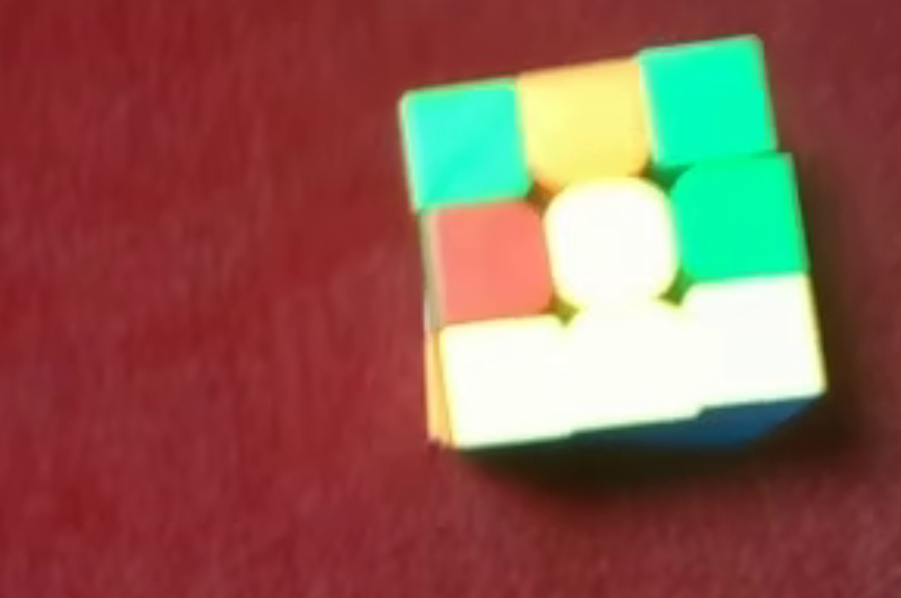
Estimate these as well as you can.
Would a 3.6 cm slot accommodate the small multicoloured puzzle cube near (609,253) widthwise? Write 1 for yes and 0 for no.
0
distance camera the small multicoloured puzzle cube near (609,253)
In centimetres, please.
27.8 cm
